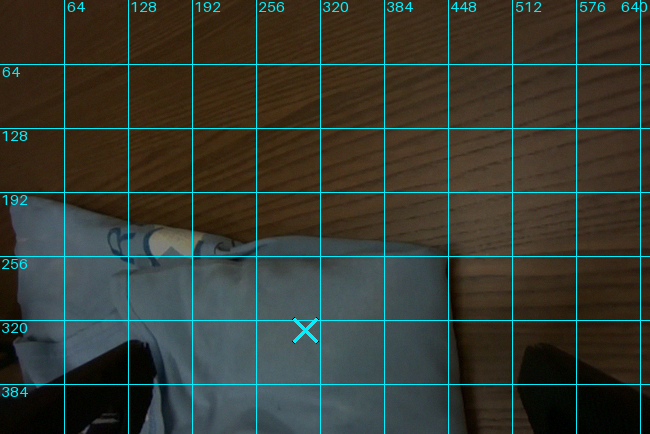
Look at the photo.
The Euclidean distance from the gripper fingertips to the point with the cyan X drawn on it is 145 mm.
